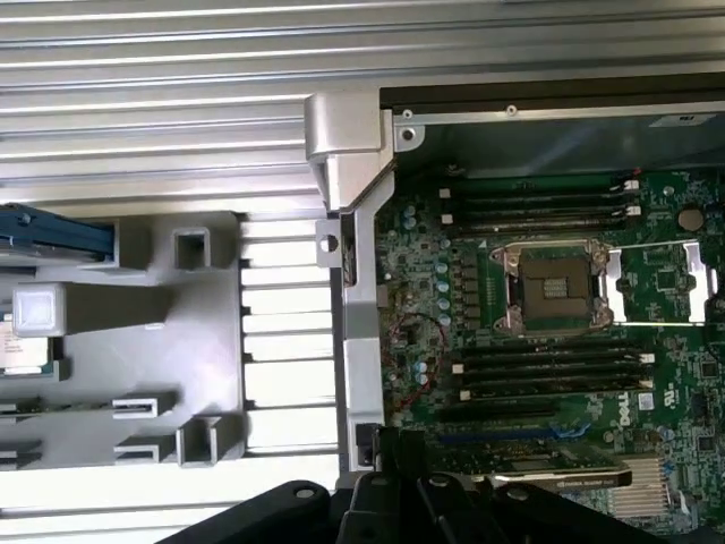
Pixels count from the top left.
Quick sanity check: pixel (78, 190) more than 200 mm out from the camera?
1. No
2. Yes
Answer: 2. Yes
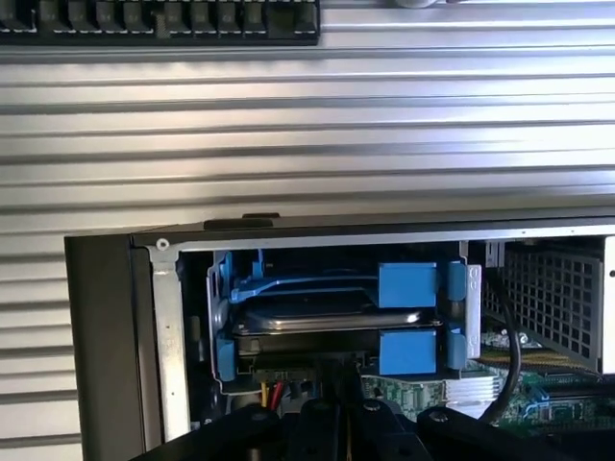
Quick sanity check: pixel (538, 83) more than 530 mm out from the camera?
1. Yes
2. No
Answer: 2. No
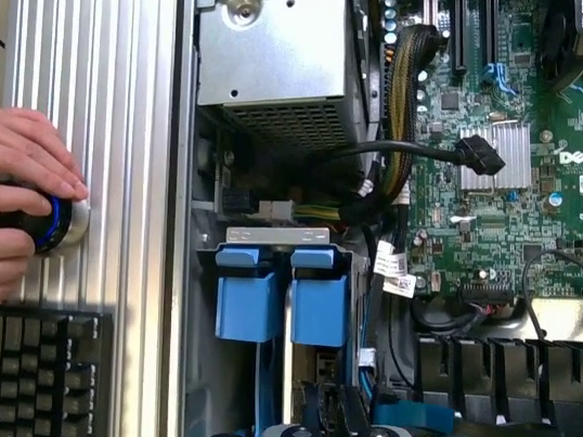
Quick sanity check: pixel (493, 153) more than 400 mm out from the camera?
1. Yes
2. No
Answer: 2. No
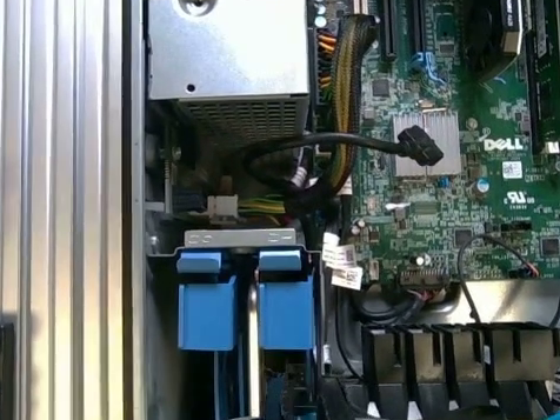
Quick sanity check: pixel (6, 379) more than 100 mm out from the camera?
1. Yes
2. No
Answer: 1. Yes
